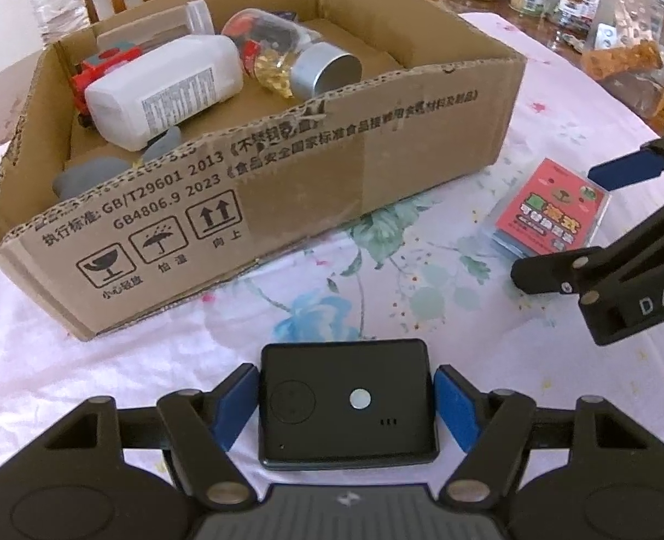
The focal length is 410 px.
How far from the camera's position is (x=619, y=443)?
0.224 feet

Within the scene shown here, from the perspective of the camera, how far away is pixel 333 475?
0.136 m

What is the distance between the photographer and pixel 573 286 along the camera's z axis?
14.3 cm

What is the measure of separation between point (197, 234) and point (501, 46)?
17.1cm

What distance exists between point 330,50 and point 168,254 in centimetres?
13.7

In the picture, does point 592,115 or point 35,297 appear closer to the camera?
point 35,297

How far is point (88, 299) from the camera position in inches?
5.80

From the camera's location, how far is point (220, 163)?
0.135 meters

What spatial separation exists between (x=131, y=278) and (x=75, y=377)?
5.9 centimetres

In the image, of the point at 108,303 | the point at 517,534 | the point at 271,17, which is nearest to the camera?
the point at 517,534

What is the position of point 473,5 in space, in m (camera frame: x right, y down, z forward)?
(0.174, -0.333, 0.412)

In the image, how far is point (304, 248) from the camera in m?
0.195

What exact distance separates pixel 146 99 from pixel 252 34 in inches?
3.03

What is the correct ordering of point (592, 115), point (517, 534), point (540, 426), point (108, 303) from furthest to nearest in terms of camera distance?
point (592, 115) → point (108, 303) → point (540, 426) → point (517, 534)

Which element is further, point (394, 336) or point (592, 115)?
point (592, 115)

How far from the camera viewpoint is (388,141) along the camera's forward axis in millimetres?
165

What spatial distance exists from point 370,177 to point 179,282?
96 mm

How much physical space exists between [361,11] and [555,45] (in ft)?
0.793

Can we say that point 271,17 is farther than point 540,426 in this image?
Yes

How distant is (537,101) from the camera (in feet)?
0.910

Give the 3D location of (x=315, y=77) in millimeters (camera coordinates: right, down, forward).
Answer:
(-9, -101, 197)

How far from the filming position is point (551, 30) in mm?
384

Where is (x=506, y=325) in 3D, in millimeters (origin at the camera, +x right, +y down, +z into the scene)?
(78, 25, 171)
